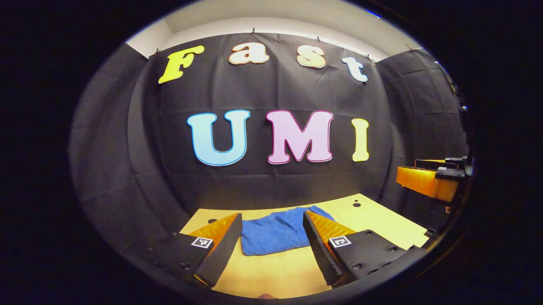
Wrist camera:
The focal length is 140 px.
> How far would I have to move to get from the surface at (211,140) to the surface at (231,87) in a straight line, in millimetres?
Roughly 331 mm.
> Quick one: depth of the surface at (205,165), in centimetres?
Roughly 66.4 cm.
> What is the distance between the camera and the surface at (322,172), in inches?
Roughly 27.3 in.
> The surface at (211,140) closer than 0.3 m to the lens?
No.
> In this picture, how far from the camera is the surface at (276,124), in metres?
Roughly 0.648 m.
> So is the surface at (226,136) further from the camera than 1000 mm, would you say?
No.
